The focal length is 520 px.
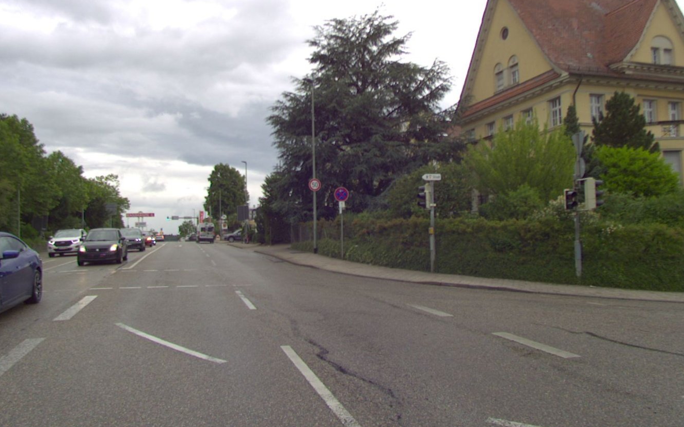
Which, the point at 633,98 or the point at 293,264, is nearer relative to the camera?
the point at 293,264

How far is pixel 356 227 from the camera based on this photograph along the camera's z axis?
25263 millimetres

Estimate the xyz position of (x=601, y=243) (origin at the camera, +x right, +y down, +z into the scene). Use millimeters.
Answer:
(7415, 825, 15206)

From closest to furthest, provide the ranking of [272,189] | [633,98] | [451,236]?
[451,236], [633,98], [272,189]

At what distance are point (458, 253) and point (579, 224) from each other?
143 inches

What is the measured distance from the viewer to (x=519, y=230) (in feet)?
52.3

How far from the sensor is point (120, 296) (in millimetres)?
10639

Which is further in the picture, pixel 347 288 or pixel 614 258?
pixel 614 258

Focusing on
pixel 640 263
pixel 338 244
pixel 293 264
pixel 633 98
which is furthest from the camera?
pixel 633 98

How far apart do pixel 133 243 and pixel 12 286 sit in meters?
26.6

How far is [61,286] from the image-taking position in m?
12.8

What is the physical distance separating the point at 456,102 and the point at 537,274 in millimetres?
17971

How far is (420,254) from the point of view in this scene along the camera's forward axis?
703 inches

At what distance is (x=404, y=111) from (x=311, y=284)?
2032 centimetres

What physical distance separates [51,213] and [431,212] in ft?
166

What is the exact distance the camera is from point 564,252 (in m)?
15.5

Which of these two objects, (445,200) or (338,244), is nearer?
(445,200)

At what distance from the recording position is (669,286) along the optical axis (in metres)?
14.7

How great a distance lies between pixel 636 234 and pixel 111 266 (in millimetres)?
17964

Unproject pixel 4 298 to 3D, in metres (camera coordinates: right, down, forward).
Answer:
(-5.54, 1.35, 8.18)

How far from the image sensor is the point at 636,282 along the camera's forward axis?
14.8 meters

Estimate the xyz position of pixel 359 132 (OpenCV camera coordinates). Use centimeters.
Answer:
(98, -464, 3025)

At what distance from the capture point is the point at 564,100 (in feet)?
94.6
